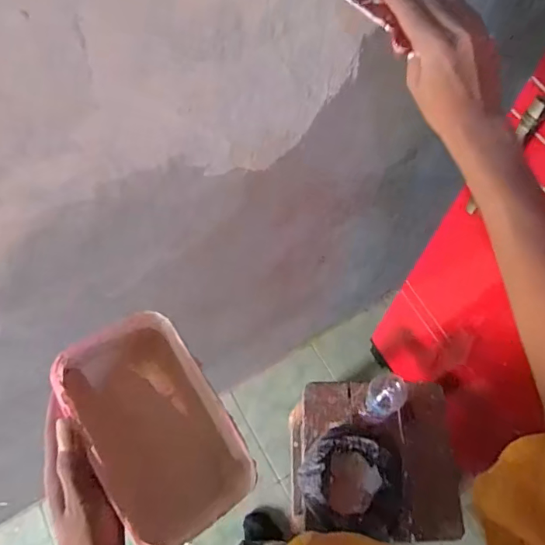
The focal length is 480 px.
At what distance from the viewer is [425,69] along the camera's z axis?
1.342 feet

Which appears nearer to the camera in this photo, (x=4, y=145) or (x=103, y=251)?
(x=4, y=145)

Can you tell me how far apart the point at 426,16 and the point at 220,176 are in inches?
11.89

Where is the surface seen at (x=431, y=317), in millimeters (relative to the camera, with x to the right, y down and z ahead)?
(347, 97, 1031)

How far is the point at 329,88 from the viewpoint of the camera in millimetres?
572

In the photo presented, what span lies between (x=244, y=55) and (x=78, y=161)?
0.19 m

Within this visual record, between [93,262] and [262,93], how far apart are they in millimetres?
291

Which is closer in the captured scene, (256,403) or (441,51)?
(441,51)

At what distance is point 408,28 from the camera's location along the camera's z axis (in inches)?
16.11

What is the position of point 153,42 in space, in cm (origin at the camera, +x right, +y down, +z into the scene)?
(-10.0, -19.4, 39.7)

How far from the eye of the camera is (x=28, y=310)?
0.61 meters

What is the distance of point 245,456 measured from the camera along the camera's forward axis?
0.42 m

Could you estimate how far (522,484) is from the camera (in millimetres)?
308

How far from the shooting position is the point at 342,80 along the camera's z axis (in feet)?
1.87

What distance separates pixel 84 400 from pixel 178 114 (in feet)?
0.96

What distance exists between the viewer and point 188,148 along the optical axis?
0.53m

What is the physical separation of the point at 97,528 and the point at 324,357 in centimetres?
115.6

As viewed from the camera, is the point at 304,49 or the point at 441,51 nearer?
the point at 441,51

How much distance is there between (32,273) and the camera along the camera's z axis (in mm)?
561

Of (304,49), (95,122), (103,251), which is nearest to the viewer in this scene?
(95,122)

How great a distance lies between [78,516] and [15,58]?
0.35 m

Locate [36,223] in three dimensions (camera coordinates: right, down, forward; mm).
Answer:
(-241, -51, 497)

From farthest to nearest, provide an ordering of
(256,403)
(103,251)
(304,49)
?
(256,403) > (103,251) > (304,49)
